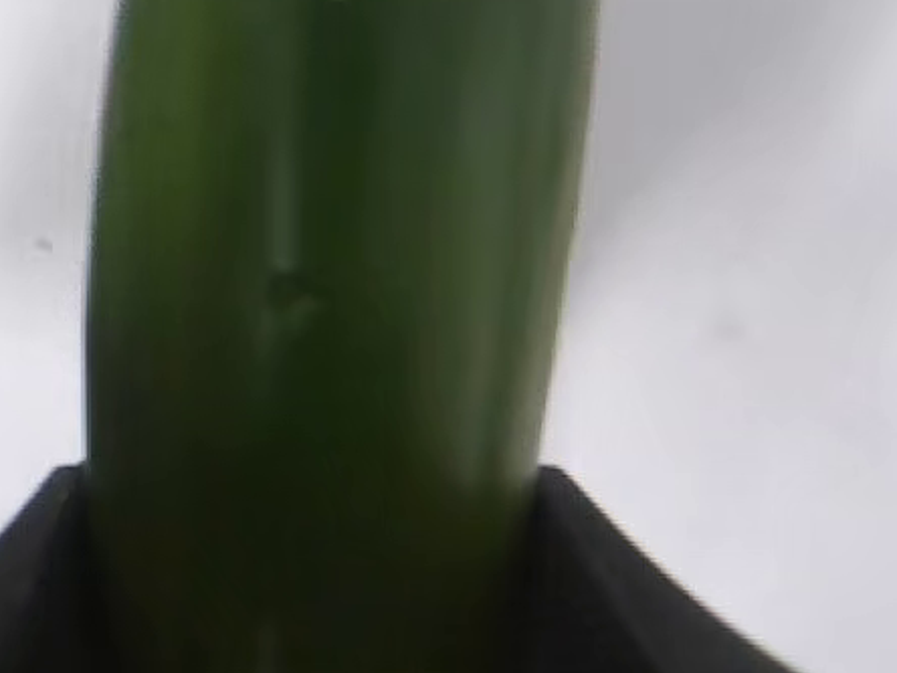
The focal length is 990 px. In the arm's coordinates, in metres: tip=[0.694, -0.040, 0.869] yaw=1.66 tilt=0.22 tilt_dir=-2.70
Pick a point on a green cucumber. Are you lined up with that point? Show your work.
Green cucumber: at (332, 277)
Where the gripper would land: (306, 529)
Gap right in the image ≈ 0.004 m
Gap up in the image ≈ 0.036 m
Image right, in the arm's axes = (cos(yaw), sin(yaw)) = (cos(1.66), sin(1.66)) = (-0.089, 0.996)
Image up, in the arm's axes = (-sin(yaw), cos(yaw)) = (-0.996, -0.089)
Move = gap right × image right + gap up × image up = 0.004 × (-0.089, 0.996) + 0.036 × (-0.996, -0.089) = (-0.036, 0.001) m
New position = tip + move = (0.694, -0.040) + (-0.036, 0.001) = (0.658, -0.039) m
Distance to move = √((-0.036)² + 0.001²) = 0.036 m
Lined up (within 0.02 m)? 0.036 ≥ 0.02, so no
